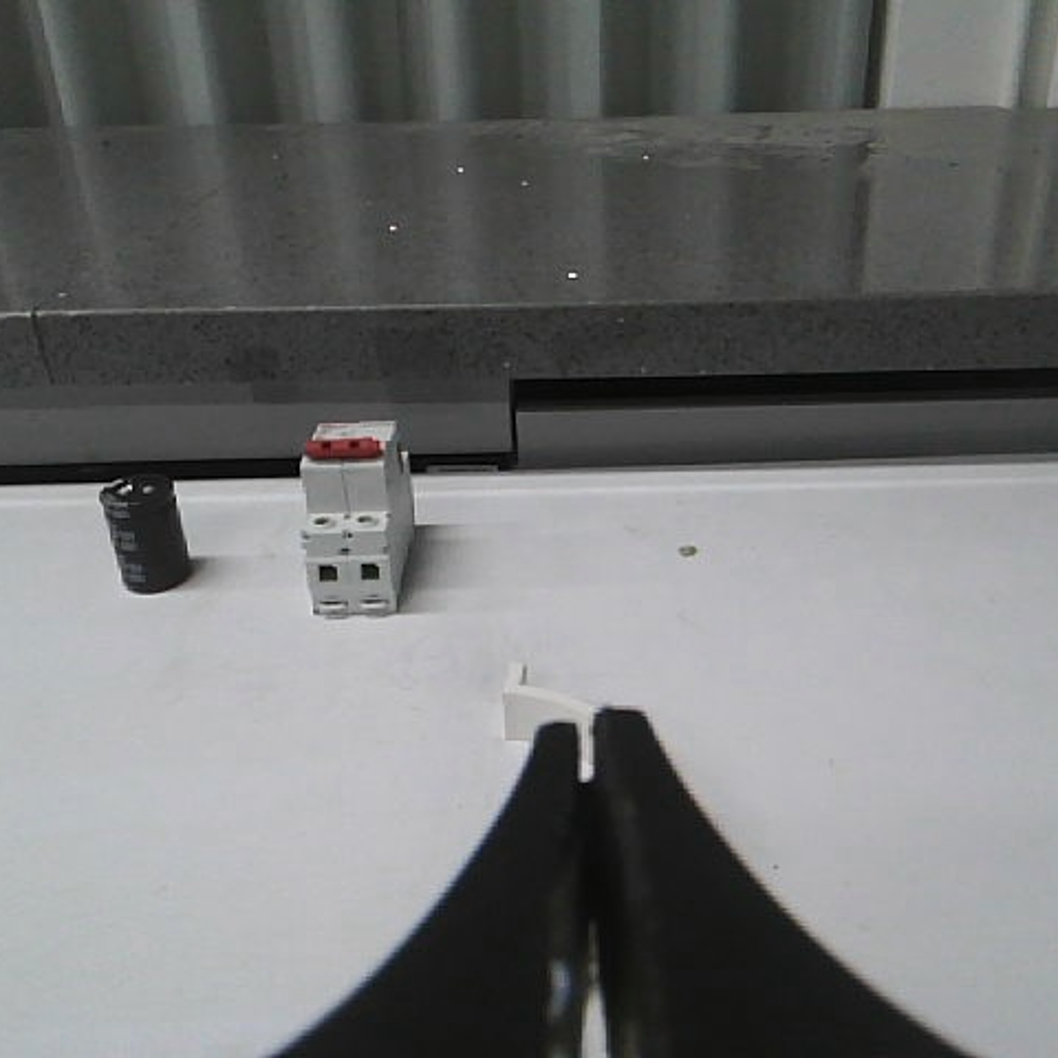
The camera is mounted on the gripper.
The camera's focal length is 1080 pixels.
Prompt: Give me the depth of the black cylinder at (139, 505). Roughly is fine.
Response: 47 cm

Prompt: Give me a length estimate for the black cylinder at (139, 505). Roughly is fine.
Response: 5 cm

